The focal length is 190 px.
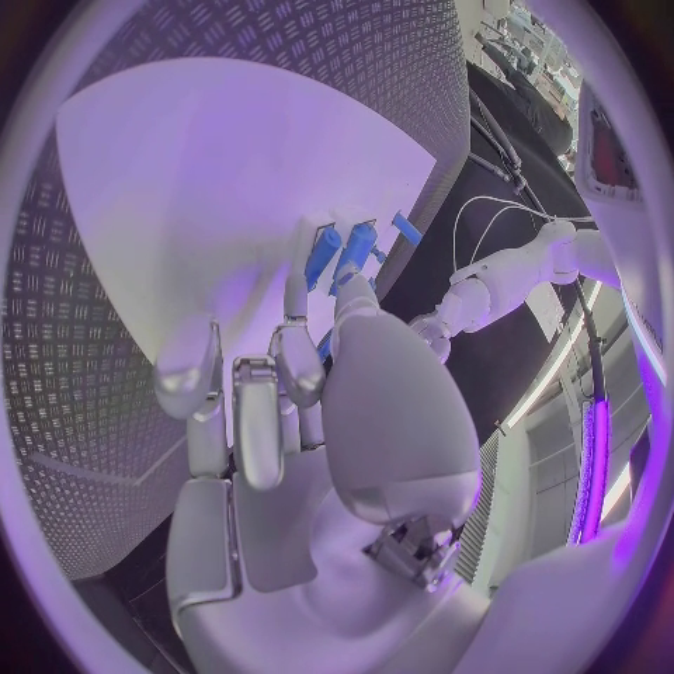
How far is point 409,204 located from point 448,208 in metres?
0.537

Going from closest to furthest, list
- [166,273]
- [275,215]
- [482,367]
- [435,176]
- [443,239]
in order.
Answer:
[166,273], [275,215], [435,176], [443,239], [482,367]

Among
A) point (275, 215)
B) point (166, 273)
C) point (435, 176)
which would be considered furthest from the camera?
point (435, 176)

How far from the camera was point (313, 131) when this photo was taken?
75 mm

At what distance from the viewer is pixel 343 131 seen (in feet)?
0.284

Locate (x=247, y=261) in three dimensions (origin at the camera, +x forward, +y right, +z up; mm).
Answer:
(100, -47, 34)

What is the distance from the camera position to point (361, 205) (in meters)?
0.156

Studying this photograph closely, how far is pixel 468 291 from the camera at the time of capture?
0.312 meters

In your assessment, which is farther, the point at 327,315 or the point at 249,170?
the point at 327,315

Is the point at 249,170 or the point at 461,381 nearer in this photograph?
the point at 249,170

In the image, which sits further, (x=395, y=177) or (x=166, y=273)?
(x=395, y=177)

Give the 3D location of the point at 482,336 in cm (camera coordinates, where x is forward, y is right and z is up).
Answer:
(87.2, 85.6, -0.1)

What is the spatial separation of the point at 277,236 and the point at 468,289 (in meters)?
0.368

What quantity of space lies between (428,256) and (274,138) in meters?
0.887

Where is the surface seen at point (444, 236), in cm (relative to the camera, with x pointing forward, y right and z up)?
(68.0, 48.2, 33.8)

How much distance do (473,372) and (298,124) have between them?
48.76 inches

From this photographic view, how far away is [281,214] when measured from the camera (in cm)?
9.7

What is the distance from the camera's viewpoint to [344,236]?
13.5cm

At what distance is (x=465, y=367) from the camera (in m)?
0.946

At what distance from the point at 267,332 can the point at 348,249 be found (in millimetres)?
92

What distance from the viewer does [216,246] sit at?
3.03 inches

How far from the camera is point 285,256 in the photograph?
4.86 inches

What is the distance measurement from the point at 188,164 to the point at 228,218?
0.028m
